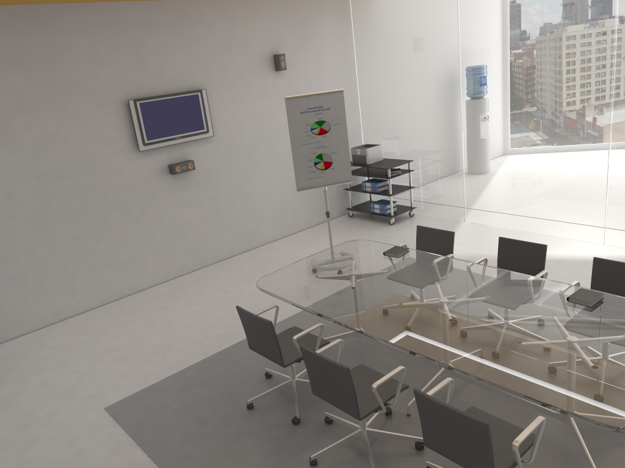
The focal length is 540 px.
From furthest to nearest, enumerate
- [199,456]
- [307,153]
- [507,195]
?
[507,195] → [307,153] → [199,456]

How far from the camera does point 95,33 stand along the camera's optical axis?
5.81m

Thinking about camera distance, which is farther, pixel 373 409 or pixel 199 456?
pixel 199 456

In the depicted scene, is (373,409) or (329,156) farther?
(329,156)

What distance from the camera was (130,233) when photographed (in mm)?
6419

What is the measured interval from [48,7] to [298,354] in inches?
172

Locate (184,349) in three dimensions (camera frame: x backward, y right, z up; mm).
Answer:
(-5094, -1209, -1089)

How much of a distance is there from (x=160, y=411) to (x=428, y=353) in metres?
2.22

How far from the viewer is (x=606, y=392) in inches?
105

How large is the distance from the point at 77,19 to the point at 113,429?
164 inches

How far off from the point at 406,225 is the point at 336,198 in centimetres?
130

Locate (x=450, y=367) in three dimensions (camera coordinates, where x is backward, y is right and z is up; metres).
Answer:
(-3.03, 0.78, -0.75)

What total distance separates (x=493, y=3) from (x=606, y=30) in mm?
1365

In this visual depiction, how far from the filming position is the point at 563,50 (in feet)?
19.7

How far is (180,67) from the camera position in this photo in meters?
6.51

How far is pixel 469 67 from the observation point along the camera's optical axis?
692 centimetres

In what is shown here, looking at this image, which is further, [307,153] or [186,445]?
[307,153]

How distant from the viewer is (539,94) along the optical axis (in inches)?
249

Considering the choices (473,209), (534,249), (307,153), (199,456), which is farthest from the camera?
(473,209)

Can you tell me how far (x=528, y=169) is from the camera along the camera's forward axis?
22.0ft

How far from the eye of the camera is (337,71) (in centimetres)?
814

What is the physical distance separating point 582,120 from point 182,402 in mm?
5139

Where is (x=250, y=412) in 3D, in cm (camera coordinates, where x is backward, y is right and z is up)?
(-403, -46, -133)
